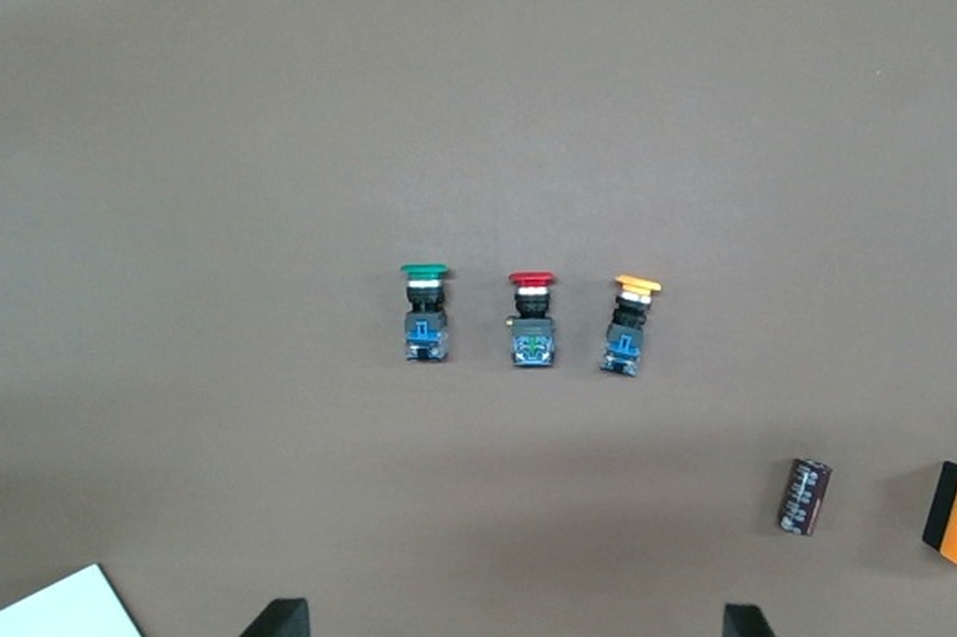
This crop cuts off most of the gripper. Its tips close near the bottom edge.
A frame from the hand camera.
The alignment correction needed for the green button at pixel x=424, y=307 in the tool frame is 106 millimeters to the left and 59 millimeters up.
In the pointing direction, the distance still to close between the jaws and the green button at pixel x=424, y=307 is 430 millimeters.
